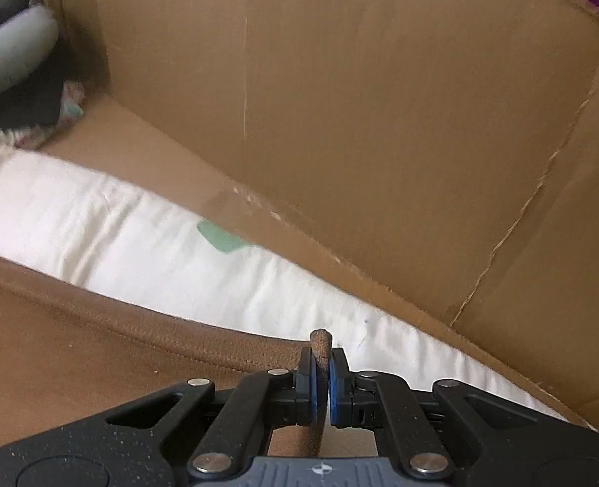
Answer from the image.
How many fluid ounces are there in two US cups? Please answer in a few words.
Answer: 16 fluid ounces
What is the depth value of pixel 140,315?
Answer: Maybe 179 millimeters.
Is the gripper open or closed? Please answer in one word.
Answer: Closed
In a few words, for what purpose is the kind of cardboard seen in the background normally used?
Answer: Packaging and shipping goods
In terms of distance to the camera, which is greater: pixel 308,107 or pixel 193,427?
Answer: Pixel 308,107.
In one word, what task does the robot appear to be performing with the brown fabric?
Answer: Folding
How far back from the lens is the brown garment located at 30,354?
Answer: Maybe 172 millimeters.
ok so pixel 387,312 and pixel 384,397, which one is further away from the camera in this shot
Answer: That's pixel 387,312.
